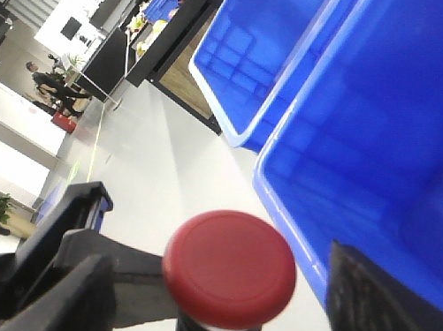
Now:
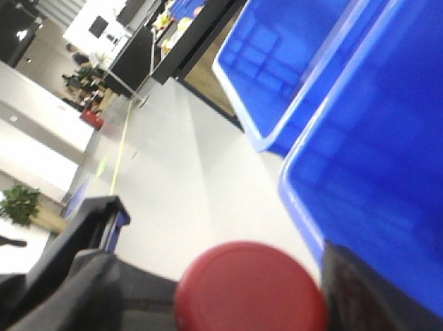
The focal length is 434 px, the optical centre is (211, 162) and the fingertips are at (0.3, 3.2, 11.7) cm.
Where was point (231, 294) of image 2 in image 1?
[213, 250]
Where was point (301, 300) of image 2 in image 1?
[275, 256]
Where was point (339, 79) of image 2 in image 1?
[311, 76]
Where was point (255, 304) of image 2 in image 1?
[235, 259]
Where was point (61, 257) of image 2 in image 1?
[48, 238]
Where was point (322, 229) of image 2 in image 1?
[295, 218]
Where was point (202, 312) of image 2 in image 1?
[189, 268]
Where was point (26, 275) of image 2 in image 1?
[16, 254]
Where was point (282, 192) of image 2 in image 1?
[257, 185]
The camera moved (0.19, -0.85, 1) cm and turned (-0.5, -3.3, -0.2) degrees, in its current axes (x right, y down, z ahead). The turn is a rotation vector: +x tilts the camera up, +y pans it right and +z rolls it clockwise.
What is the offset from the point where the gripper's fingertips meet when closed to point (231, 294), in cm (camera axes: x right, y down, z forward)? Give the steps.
Match in image 1: (213, 250)
Lens distortion: small
Without the rotation = (213, 250) rotated by (0.5, 3.3, 0.2) degrees = (238, 246)
Disparity in y = 246 - 294 = -48 px
Pixels from centre = 246 - 162 = 84 px
Depth = (focal length · move down - pixels from centre · move ahead) / disparity = (434 · (-0.85) - 84 · 1) / (-48) = (-368.9 - 84) / (-48) = -452.9 / (-48) = 9.4 cm
Right of the camera = (x - centre x) · depth / focal length = (231 - 211) · 9.4 / 434 = 0.4 cm
Down from the camera = (y - centre y) · depth / focal length = (294 - 162) · 9.4 / 434 = 2.9 cm
From the fingertips = (right, down, depth) - fingertips = (0.4, 2.9, 9.4) - (0.3, 3.2, 11.7) = (0.1, -0.3, -2.3) cm
Between the fingers? maybe
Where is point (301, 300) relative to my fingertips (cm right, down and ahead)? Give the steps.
Match in image 1: (275, 256)
Lens distortion: small
Without the rotation = (275, 256) rotated by (0.5, 3.3, 0.2) degrees = (300, 253)
Disparity in y = 253 - 300 = -47 px
Pixels from centre = 253 - 162 = 91 px
Depth = (focal length · move down - pixels from centre · move ahead) / disparity = (434 · (-0.85) - 91 · 1) / (-47) = (-368.9 - 91) / (-47) = -459.9 / (-47) = 9.8 cm
Right of the camera = (x - centre x) · depth / focal length = (301 - 211) · 9.8 / 434 = 2.0 cm
Down from the camera = (y - centre y) · depth / focal length = (300 - 162) · 9.8 / 434 = 3.1 cm
From the fingertips = (right, down, depth) - fingertips = (2.0, 3.1, 9.8) - (0.3, 3.2, 11.7) = (1.7, -0.1, -1.9) cm
Between the fingers? yes
